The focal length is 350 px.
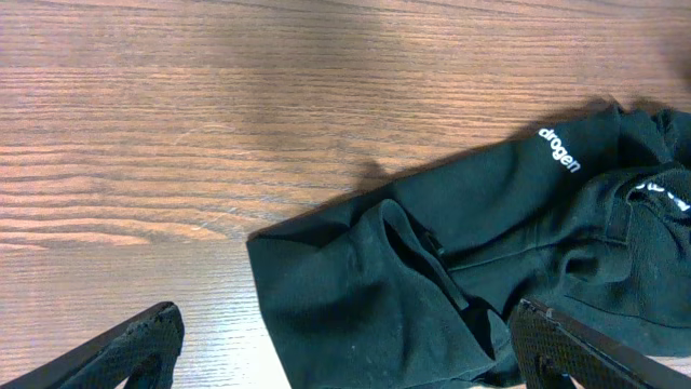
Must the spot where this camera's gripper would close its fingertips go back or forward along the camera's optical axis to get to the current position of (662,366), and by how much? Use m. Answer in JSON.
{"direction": "back", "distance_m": 0.036}

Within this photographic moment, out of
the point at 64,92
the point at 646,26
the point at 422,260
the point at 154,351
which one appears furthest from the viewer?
the point at 646,26

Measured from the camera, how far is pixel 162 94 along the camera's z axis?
284mm

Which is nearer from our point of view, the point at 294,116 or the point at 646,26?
the point at 294,116

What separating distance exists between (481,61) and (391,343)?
25.3 centimetres

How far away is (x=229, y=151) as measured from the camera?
0.29 m

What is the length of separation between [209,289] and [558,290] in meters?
0.28

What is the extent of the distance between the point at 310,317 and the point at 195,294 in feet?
0.32

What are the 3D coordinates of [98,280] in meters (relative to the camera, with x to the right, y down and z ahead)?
(-0.194, 0.066, 0.270)

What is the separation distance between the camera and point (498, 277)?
28.0 centimetres

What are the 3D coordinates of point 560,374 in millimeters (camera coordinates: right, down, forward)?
(49, 41, 80)

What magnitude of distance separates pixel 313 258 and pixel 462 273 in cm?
11.8

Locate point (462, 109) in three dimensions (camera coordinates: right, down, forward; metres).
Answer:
(0.102, -0.076, 0.312)

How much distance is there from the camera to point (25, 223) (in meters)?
0.27

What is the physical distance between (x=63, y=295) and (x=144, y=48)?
205 millimetres

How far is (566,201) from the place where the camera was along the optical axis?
0.28 meters

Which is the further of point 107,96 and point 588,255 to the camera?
point 107,96

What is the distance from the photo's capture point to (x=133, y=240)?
275 mm

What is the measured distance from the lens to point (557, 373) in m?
0.08

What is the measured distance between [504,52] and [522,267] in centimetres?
19.3

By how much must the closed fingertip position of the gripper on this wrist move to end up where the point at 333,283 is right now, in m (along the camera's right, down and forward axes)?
(-0.010, 0.032, 0.166)

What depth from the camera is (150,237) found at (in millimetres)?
276

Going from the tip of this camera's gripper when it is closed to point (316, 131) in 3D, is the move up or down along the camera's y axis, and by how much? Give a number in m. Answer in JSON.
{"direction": "up", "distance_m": 0.088}

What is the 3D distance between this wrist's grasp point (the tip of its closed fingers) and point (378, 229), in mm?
157

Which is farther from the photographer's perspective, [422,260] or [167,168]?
[167,168]

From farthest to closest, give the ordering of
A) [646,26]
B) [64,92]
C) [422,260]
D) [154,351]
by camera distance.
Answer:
[646,26], [64,92], [422,260], [154,351]

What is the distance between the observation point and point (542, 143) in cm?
29.5
